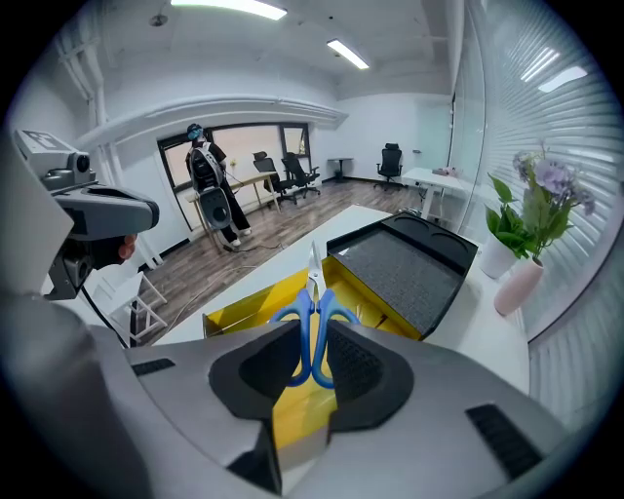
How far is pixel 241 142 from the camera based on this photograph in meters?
2.501

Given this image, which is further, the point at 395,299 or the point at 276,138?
the point at 276,138

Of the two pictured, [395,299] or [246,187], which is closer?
[395,299]

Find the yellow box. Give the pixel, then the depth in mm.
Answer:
[244,316], 224 mm

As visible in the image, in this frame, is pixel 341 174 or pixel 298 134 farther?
pixel 341 174

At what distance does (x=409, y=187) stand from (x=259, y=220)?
3.722 metres

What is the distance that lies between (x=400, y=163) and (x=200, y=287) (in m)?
4.617

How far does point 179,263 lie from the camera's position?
1.765 m

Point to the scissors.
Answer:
[315, 312]

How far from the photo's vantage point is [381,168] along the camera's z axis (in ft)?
10.958

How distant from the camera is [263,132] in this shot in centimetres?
272.2

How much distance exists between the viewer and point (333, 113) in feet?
10.165

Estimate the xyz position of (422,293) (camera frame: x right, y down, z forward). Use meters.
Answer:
(0.149, 0.061, 0.173)

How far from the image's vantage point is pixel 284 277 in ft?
1.023

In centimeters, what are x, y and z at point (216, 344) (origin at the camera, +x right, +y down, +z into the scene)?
(-4.6, 4.5, 5.6)

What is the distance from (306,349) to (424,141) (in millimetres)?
4275

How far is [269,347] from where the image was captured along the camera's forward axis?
0.228ft

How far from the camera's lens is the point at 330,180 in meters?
4.427

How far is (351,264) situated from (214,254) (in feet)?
7.158
